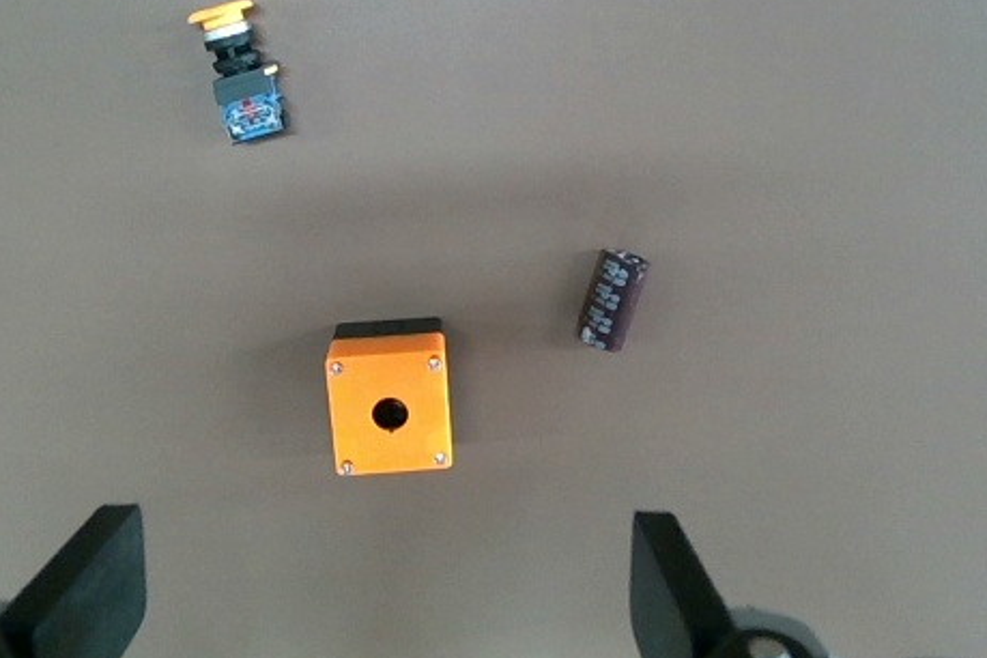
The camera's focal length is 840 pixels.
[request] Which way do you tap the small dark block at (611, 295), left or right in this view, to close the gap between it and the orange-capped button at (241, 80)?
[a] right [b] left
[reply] [b] left
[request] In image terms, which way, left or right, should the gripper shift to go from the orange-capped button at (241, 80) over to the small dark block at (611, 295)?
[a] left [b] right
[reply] [b] right
